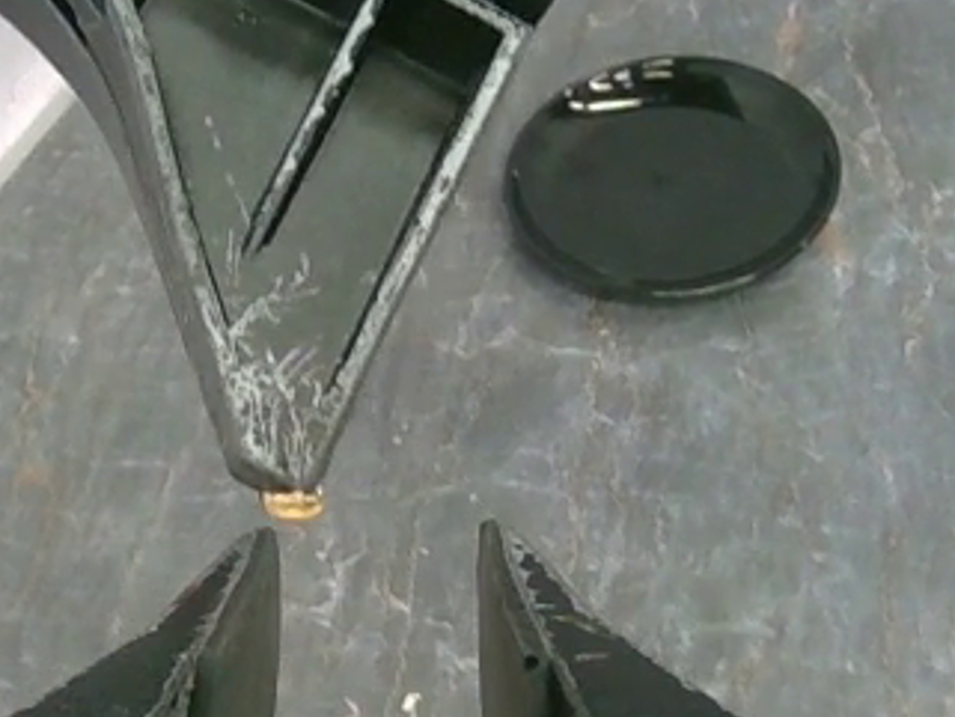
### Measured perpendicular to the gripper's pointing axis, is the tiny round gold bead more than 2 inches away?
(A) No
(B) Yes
(A)

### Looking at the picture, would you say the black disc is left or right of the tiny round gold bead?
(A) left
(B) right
(B)

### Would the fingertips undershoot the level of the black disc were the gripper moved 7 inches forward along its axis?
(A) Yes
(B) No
(A)

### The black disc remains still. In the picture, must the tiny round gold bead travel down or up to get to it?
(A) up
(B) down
(A)

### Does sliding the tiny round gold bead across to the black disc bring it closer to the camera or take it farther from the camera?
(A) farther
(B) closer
(A)

